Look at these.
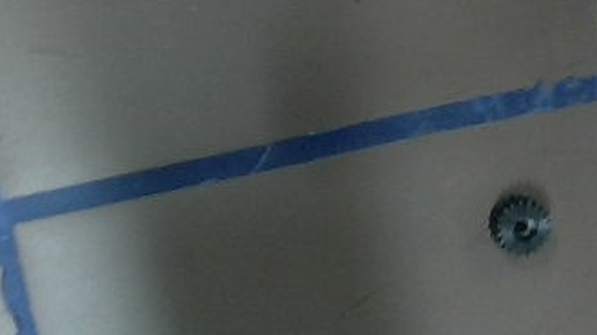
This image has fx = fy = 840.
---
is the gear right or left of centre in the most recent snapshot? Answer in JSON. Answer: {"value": "right"}
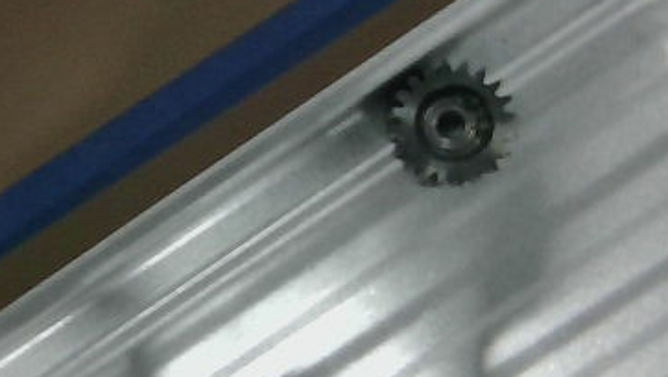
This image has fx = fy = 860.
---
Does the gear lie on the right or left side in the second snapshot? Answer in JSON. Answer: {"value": "right"}
